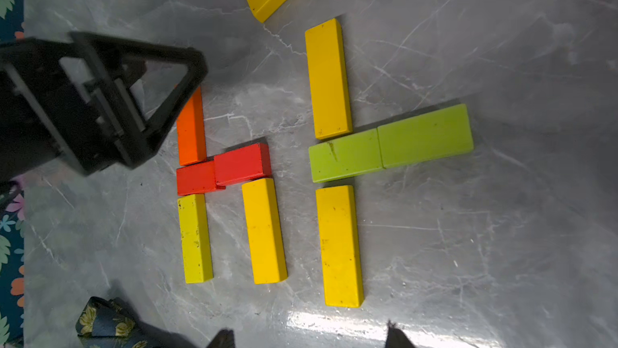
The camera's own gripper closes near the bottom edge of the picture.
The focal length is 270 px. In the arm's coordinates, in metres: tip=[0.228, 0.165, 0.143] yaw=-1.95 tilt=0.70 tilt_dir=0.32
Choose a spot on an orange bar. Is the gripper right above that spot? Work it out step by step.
Orange bar: pixel (191, 141)
Going straight down, the gripper lands at: (384, 267)
Offset right in the image ≈ -0.202 m
Offset up in the image ≈ 0.110 m
Image right, in the arm's axes = (cos(yaw), sin(yaw)) = (cos(-1.95), sin(-1.95)) = (-0.370, -0.929)
Image up, in the arm's axes = (-sin(yaw), cos(yaw)) = (0.929, -0.370)
Move = offset right × image right + offset up × image up = -0.202 × (-0.370, -0.929) + 0.110 × (0.929, -0.370) = (0.177, 0.147) m
Goal = tip + move = (0.228, 0.165) + (0.177, 0.147) = (0.405, 0.312) m
Distance to move = √(0.177² + 0.147²) = 0.230 m
Lined up (within 0.02 m)? 0.230 ≥ 0.02, so no
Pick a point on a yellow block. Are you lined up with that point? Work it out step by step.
Yellow block: pixel (261, 210)
Going straight down, the gripper lands at: (384, 267)
Offset right in the image ≈ -0.108 m
Offset up in the image ≈ 0.041 m
Image right, in the arm's axes = (cos(yaw), sin(yaw)) = (cos(-1.95), sin(-1.95)) = (-0.370, -0.929)
Image up, in the arm's axes = (-sin(yaw), cos(yaw)) = (0.929, -0.370)
Move = offset right × image right + offset up × image up = -0.108 × (-0.370, -0.929) + 0.041 × (0.929, -0.370) = (0.078, 0.085) m
Goal = tip + move = (0.228, 0.165) + (0.078, 0.085) = (0.306, 0.250) m
Distance to move = √(0.078² + 0.085²) = 0.115 m
Lined up (within 0.02 m)? 0.115 ≥ 0.02, so no
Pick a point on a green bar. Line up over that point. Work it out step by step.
Green bar: pixel (430, 136)
Going straight down, the gripper lands at: (384, 267)
Offset right in the image ≈ 0.035 m
Offset up in the image ≈ 0.091 m
Image right, in the arm's axes = (cos(yaw), sin(yaw)) = (cos(-1.95), sin(-1.95)) = (-0.370, -0.929)
Image up, in the arm's axes = (-sin(yaw), cos(yaw)) = (0.929, -0.370)
Move = offset right × image right + offset up × image up = 0.035 × (-0.370, -0.929) + 0.091 × (0.929, -0.370) = (0.072, -0.066) m
Goal = tip + move = (0.228, 0.165) + (0.072, -0.066) = (0.300, 0.099) m
Distance to move = √(0.072² + (-0.066)²) = 0.098 m
Lined up already (within 0.02 m)? 0.098 ≥ 0.02, so no
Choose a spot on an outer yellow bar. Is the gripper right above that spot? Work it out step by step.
Outer yellow bar: pixel (194, 228)
Going straight down, the gripper lands at: (384, 267)
Offset right in the image ≈ -0.198 m
Offset up in the image ≈ 0.020 m
Image right, in the arm's axes = (cos(yaw), sin(yaw)) = (cos(-1.95), sin(-1.95)) = (-0.370, -0.929)
Image up, in the arm's axes = (-sin(yaw), cos(yaw)) = (0.929, -0.370)
Move = offset right × image right + offset up × image up = -0.198 × (-0.370, -0.929) + 0.020 × (0.929, -0.370) = (0.092, 0.177) m
Goal = tip + move = (0.228, 0.165) + (0.092, 0.177) = (0.320, 0.342) m
Distance to move = √(0.092² + 0.177²) = 0.199 m
Lined up (within 0.02 m)? 0.199 ≥ 0.02, so no
